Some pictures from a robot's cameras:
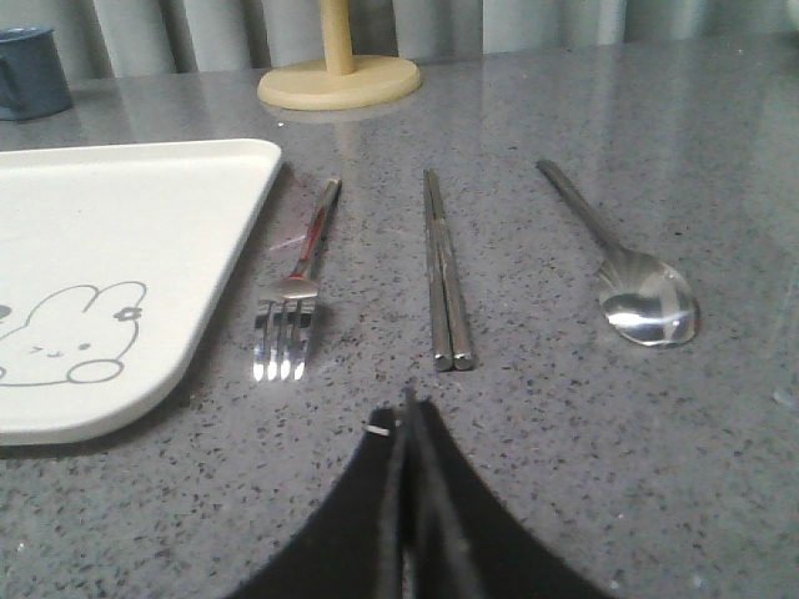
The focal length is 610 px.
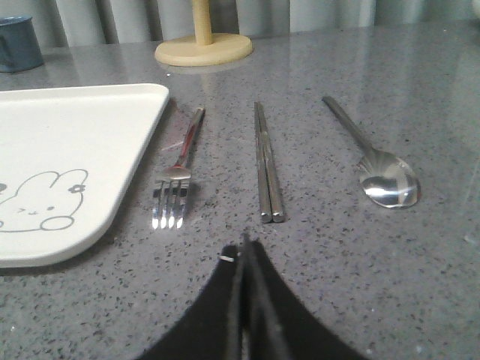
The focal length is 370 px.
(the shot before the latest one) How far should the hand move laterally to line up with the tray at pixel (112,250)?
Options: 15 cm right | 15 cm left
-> 15 cm left
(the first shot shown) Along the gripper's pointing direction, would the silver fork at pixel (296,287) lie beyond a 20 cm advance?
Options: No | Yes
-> No
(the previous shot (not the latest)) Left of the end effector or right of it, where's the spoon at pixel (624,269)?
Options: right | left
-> right
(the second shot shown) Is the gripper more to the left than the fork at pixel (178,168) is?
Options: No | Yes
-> No
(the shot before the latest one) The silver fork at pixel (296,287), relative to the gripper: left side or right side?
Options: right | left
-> left
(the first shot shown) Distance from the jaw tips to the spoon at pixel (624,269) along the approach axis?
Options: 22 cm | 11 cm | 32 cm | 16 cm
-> 16 cm
